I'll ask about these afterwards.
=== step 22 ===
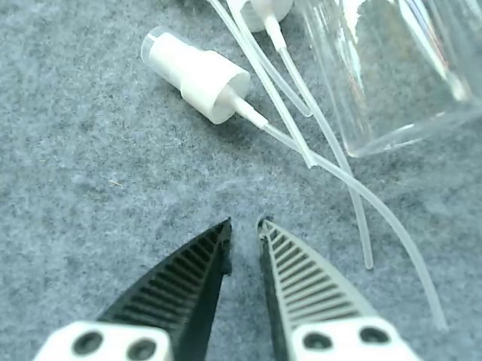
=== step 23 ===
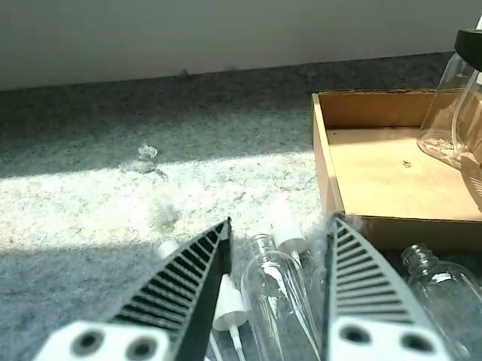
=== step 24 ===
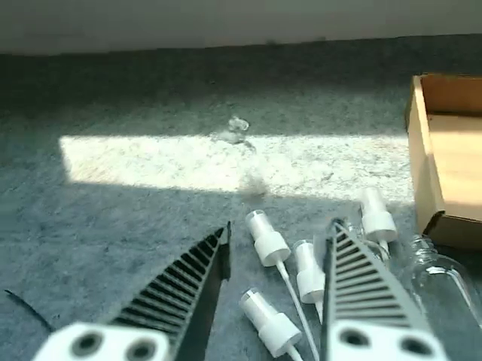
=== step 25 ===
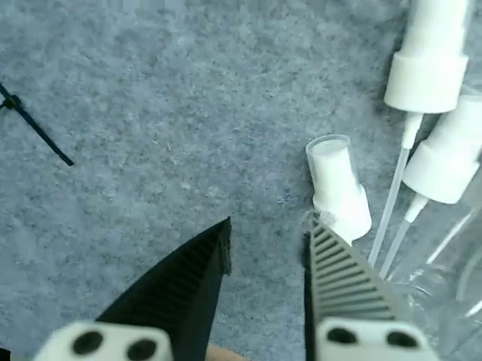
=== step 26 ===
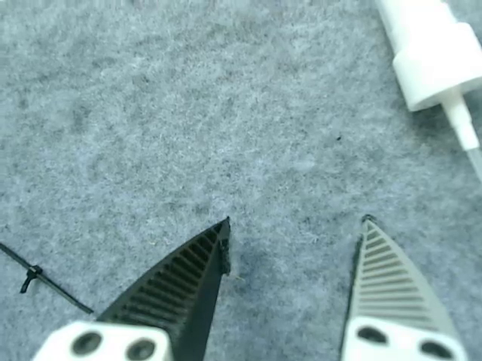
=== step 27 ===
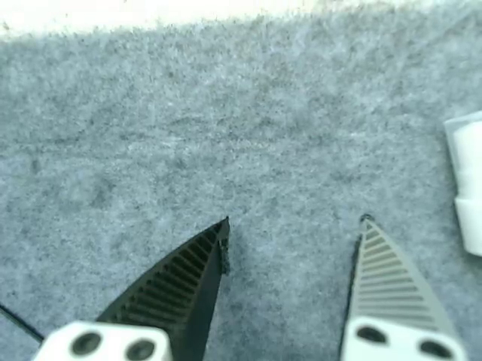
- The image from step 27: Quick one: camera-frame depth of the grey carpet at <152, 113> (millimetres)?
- Along the camera's viewing axis, the grey carpet at <152, 113> is 126 mm out.
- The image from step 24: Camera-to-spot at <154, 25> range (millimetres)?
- The photo places the spot at <154, 25> at a depth of 432 mm.
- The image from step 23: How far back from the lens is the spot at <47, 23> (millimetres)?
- The spot at <47, 23> is at a depth of 384 mm.
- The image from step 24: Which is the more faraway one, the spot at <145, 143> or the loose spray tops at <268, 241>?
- Looking at the spot at <145, 143> and the loose spray tops at <268, 241>, the one further back is the spot at <145, 143>.
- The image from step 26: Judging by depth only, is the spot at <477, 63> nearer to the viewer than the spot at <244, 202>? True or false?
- true
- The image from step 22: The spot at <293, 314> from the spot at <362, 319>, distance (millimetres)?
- From the spot at <293, 314> to the spot at <362, 319> it is 16 mm.
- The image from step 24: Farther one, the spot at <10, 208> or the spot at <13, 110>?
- Given the spot at <10, 208> and the spot at <13, 110>, the farther one from the lens is the spot at <13, 110>.
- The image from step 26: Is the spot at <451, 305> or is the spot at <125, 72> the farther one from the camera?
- Of the pair the spot at <451, 305> and the spot at <125, 72>, the one farther out is the spot at <125, 72>.
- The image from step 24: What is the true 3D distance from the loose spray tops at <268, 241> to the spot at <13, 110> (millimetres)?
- The Euclidean distance from the loose spray tops at <268, 241> to the spot at <13, 110> measures 345 mm.
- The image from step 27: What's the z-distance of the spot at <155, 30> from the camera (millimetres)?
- From where the picture was taken, the spot at <155, 30> is about 122 mm away.
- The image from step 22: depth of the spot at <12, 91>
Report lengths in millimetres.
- Relative to the camera, the spot at <12, 91> sits at a depth of 162 mm.
